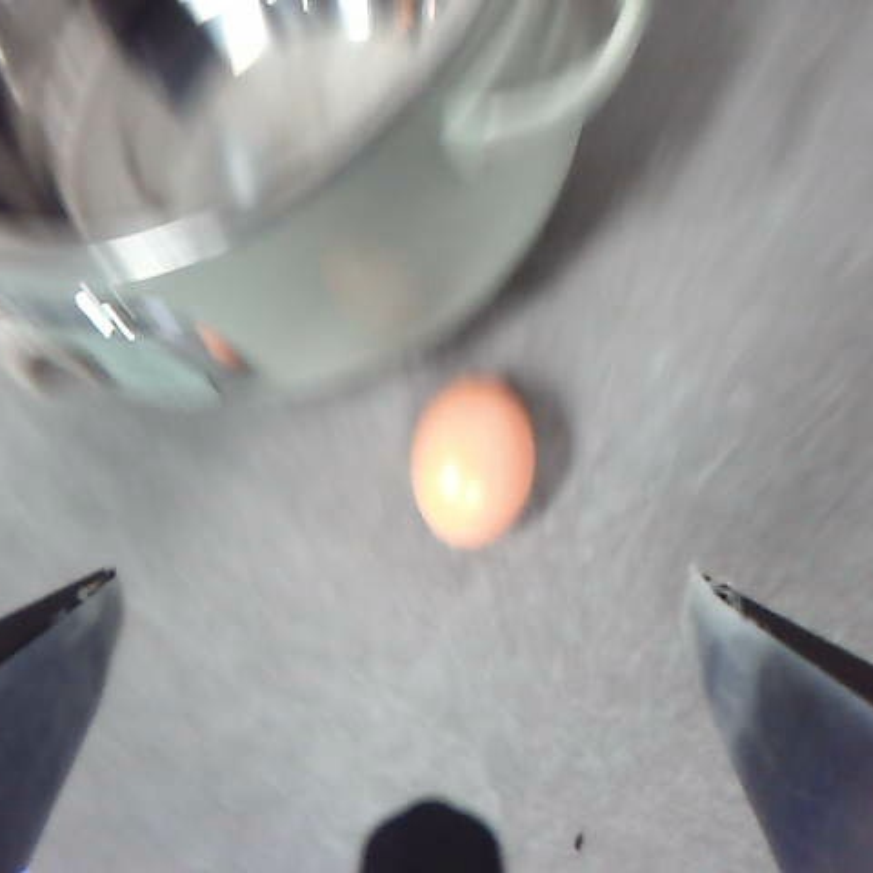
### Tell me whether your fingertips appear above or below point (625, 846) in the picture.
Above.

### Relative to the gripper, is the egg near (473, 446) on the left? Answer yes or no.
No.

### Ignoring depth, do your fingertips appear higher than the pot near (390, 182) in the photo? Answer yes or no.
No.

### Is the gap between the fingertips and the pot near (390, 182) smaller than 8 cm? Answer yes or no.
No.

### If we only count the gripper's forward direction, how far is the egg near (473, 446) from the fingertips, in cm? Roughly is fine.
14

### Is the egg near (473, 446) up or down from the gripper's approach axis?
down

